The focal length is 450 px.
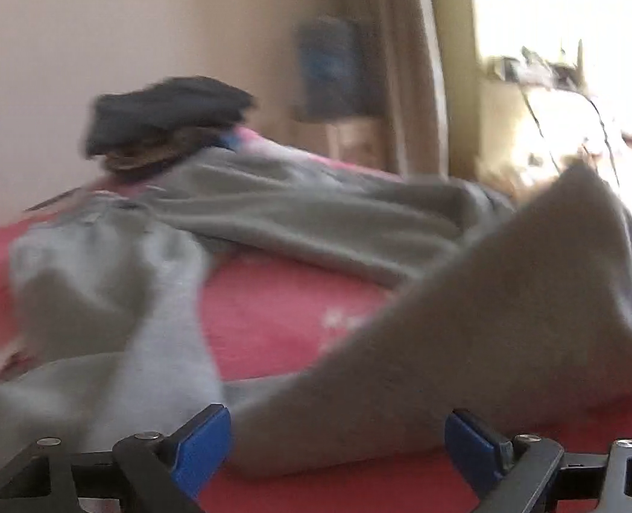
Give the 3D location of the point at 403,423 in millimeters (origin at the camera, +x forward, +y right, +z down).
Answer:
(182, 38, 71)

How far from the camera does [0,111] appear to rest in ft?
3.851

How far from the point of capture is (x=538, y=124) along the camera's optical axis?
1807 mm

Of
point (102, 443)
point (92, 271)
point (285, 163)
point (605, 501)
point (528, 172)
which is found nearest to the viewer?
point (605, 501)

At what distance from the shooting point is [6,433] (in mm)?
181

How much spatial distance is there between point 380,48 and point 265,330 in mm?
1497

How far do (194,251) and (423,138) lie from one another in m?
1.442

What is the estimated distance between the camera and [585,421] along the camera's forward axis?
0.198 m

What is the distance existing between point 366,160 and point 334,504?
1646 mm

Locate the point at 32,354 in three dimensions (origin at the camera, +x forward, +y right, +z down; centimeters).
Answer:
(31.0, -23.4, 7.3)

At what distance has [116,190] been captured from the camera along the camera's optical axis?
68.6cm

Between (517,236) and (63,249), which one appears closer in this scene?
(517,236)

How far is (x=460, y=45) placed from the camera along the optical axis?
1638 millimetres

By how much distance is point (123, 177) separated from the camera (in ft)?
2.273

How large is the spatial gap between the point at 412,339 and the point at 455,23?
180.8 cm

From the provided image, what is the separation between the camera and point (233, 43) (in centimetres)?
154.3

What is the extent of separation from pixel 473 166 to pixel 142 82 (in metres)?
1.382

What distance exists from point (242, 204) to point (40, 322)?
0.230 metres

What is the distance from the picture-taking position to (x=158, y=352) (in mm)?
211

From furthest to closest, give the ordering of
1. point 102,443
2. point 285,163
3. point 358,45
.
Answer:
1. point 358,45
2. point 285,163
3. point 102,443

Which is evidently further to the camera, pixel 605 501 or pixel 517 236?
pixel 517 236

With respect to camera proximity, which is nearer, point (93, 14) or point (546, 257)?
point (546, 257)

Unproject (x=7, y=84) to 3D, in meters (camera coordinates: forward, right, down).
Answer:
(1.158, -1.019, -0.603)
